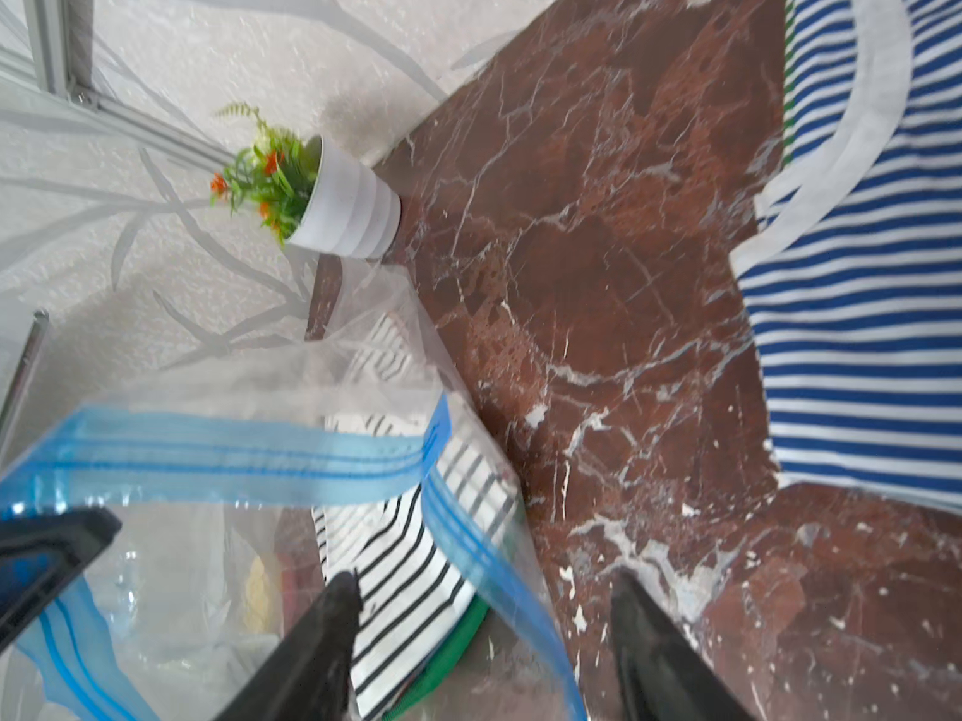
Prompt: how much to nudge the hand left or right for the black-and-white striped garment seen at (x=405, y=550)
[centimeters] Leave out the unit. Positive means right.
Response: -6.1

Prompt: Teleop check — nudging the hand 30 cm forward, would it still be short of the black-and-white striped garment seen at (x=405, y=550)?
Response: No

